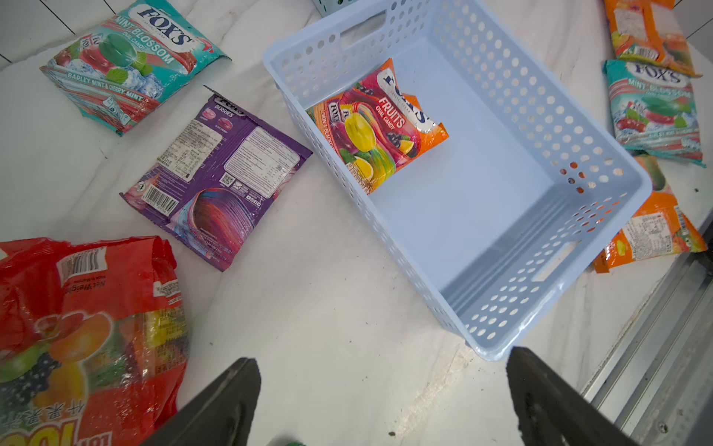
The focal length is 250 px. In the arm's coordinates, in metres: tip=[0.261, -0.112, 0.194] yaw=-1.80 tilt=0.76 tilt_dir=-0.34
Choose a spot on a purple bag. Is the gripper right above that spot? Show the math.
Purple bag: pixel (206, 192)
Spot straight below the gripper: (351, 325)
Offset right in the picture ≈ -0.153 m
Offset up in the picture ≈ 0.124 m
Picture right, in the arm's axes = (cos(yaw), sin(yaw)) = (cos(-1.80), sin(-1.80)) = (-0.227, -0.974)
Picture up, in the arm's axes = (-sin(yaw), cos(yaw)) = (0.974, -0.227)
Move = offset right · picture right + offset up · picture up = -0.153 · (-0.227, -0.974) + 0.124 · (0.974, -0.227) = (0.156, 0.121) m
Goal = tip + move = (0.261, -0.112) + (0.156, 0.121) = (0.417, 0.009) m
Length of the move = √(0.156² + 0.121²) = 0.197 m
Lined up (within 0.02 m)? 0.197 ≥ 0.02, so no
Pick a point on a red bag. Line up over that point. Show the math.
Red bag: pixel (95, 336)
Spot straight below the gripper: (351, 325)
Offset right in the picture ≈ -0.199 m
Offset up in the picture ≈ -0.001 m
Picture right, in the arm's axes = (cos(yaw), sin(yaw)) = (cos(-1.80), sin(-1.80)) = (-0.227, -0.974)
Picture up, in the arm's axes = (-sin(yaw), cos(yaw)) = (0.974, -0.227)
Move = offset right · picture right + offset up · picture up = -0.199 · (-0.227, -0.974) + (-0.001) · (0.974, -0.227) = (0.044, 0.194) m
Goal = tip + move = (0.261, -0.112) + (0.044, 0.194) = (0.305, 0.082) m
Length of the move = √(0.044² + 0.194²) = 0.199 m
Lined up already (within 0.02 m)? 0.199 ≥ 0.02, so no
